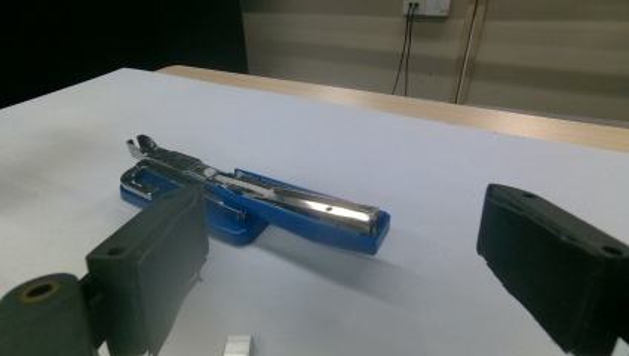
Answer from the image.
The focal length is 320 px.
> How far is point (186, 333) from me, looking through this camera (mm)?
About 163 mm
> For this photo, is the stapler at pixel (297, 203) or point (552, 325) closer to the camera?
Point (552, 325)
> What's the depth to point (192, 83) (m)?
About 0.473 m
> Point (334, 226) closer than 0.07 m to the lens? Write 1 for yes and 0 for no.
0
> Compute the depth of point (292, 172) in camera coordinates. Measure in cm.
About 27.4 cm
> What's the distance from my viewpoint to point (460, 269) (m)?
About 0.185 m
